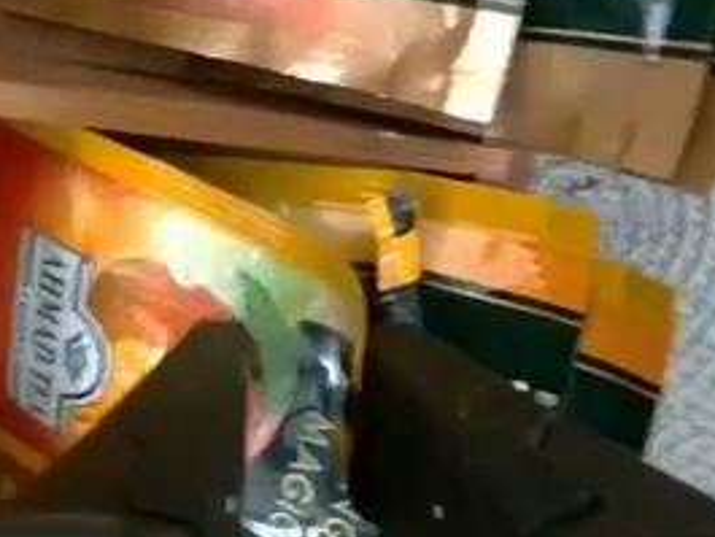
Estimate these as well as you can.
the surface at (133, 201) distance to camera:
0.100m.
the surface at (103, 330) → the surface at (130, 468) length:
0.042m.
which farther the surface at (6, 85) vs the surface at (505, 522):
The surface at (6, 85).
